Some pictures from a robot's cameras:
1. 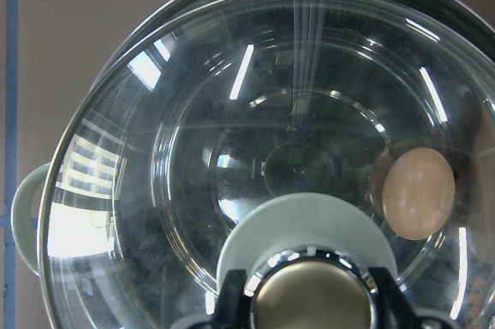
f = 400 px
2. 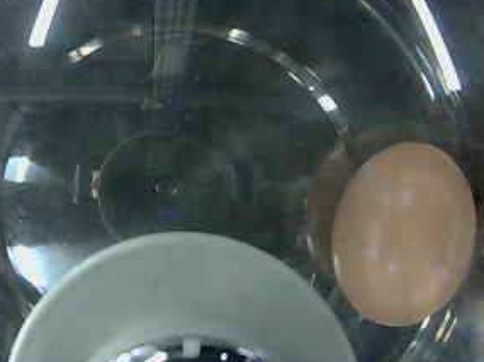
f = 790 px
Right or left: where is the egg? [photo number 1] Right.
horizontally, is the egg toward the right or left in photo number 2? Right.
